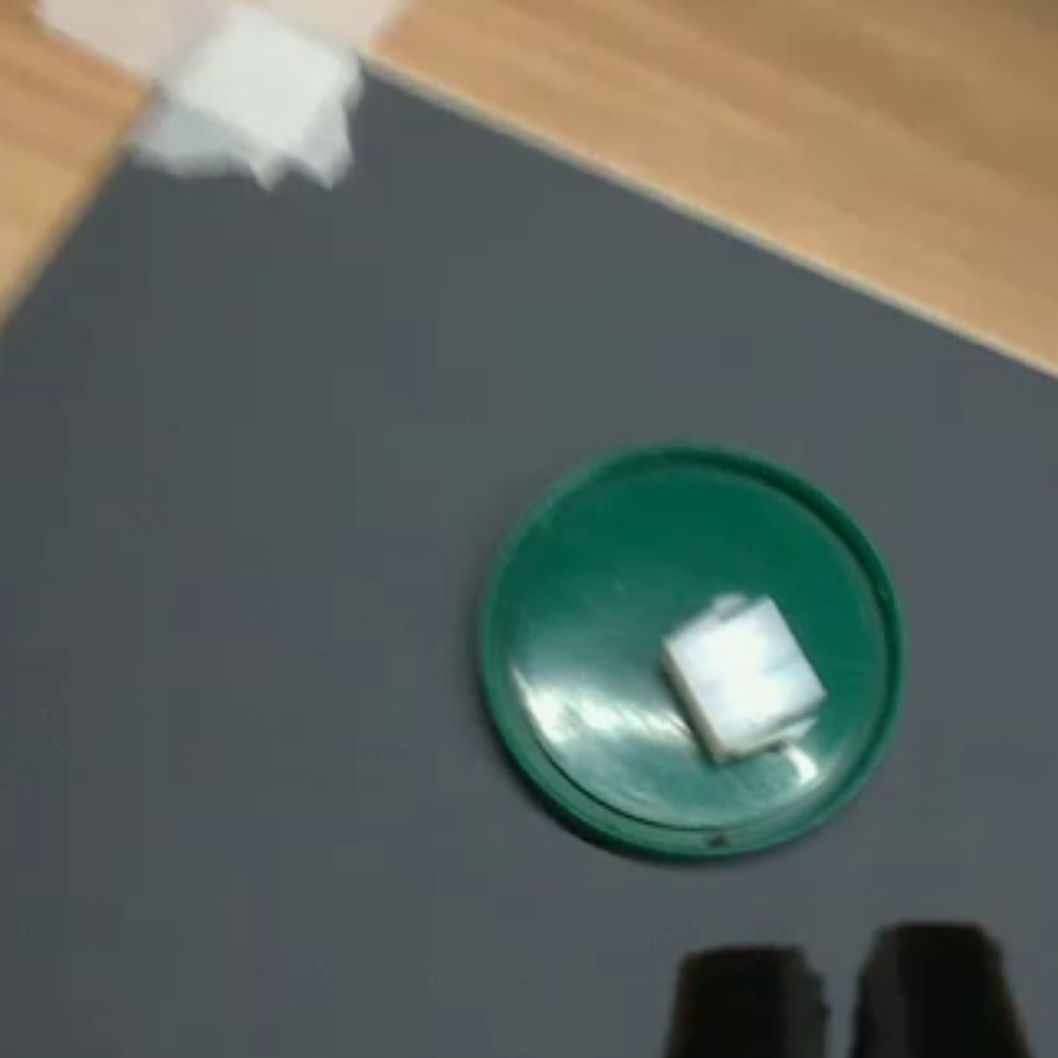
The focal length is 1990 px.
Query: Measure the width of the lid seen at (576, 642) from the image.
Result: 8.8cm
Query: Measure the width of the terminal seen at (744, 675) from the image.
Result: 2.8cm
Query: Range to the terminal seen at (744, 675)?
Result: 40.7cm
